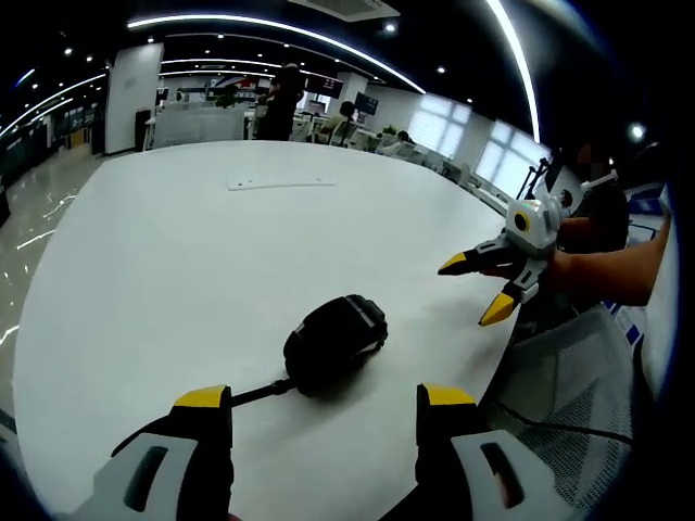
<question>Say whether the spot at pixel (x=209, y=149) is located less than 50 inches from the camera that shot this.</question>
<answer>Yes.</answer>
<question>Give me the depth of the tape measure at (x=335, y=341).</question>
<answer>6.0 inches.</answer>
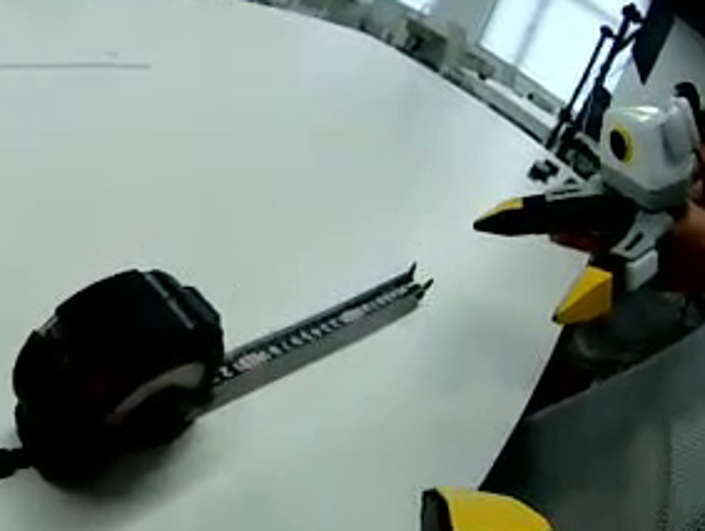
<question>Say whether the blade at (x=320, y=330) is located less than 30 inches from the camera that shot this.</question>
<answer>Yes.</answer>
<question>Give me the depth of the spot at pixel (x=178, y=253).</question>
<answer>13.5 inches.</answer>
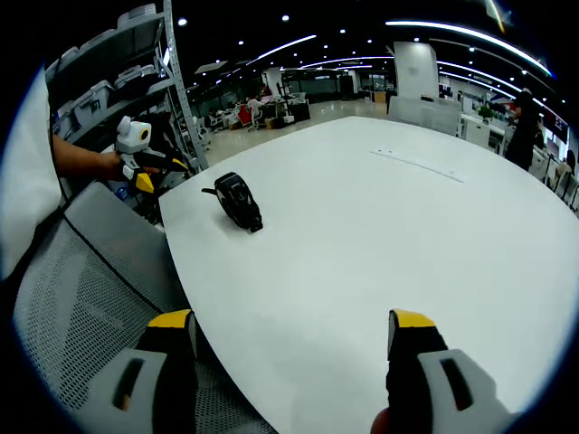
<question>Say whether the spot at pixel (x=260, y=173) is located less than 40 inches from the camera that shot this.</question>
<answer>Yes.</answer>
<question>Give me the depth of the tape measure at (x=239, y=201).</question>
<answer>11.8 inches.</answer>
